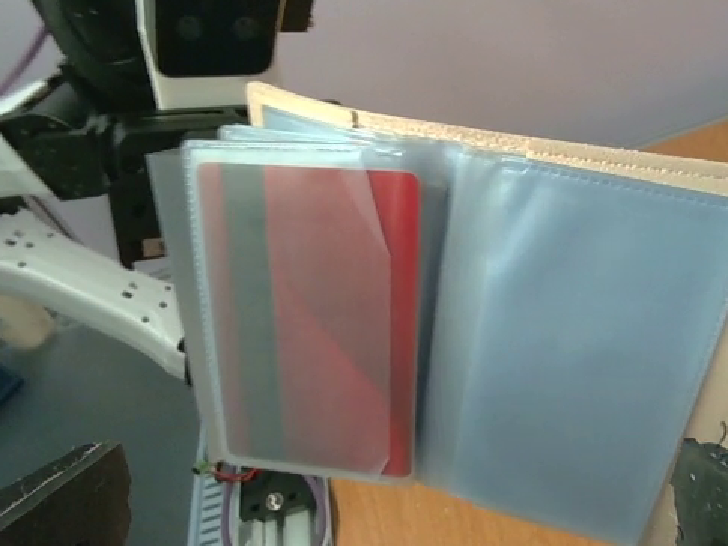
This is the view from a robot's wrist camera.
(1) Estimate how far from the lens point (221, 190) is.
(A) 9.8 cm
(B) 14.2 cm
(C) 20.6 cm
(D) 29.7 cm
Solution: B
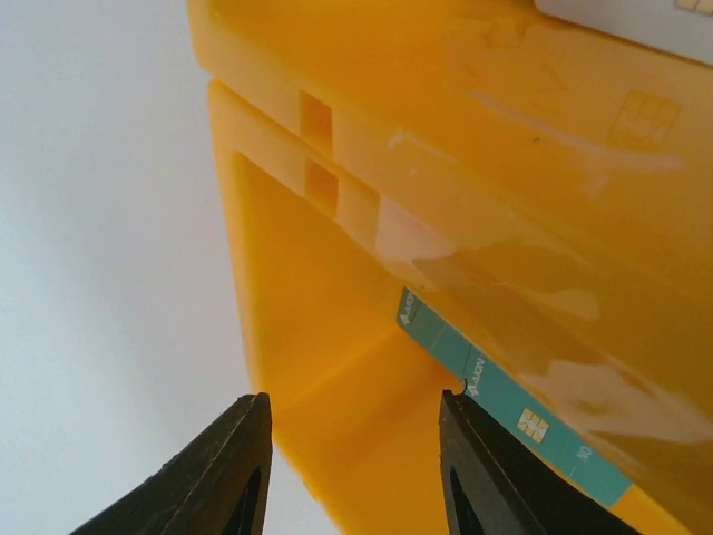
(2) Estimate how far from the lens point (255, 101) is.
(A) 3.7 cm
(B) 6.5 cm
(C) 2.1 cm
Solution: B
